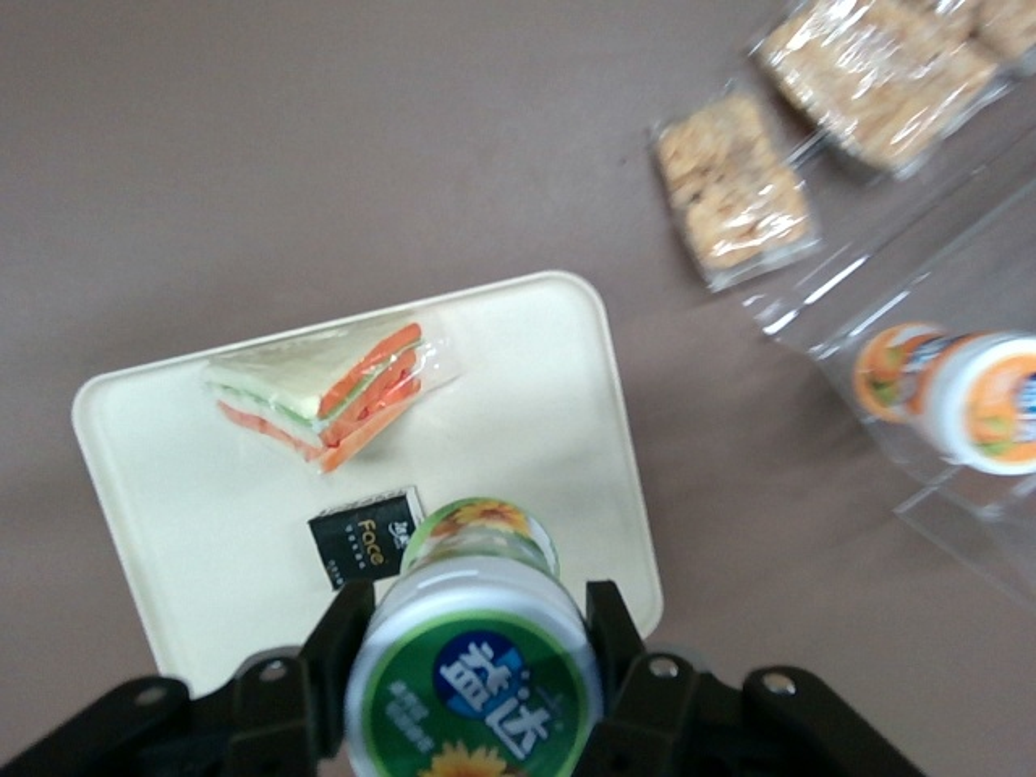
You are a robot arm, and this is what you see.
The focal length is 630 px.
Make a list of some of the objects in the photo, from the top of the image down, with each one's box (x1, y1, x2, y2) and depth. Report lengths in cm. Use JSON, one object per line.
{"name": "clear plastic container", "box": [738, 79, 1036, 609], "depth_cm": 38.5}
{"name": "white rectangular tray", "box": [73, 272, 662, 694], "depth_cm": 45.2}
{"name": "wrapped sandwich", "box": [204, 319, 445, 471], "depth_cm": 33.3}
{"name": "orange white plastic bottle", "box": [853, 324, 1036, 476], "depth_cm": 23.7}
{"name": "small black box", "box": [309, 487, 422, 589], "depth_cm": 41.7}

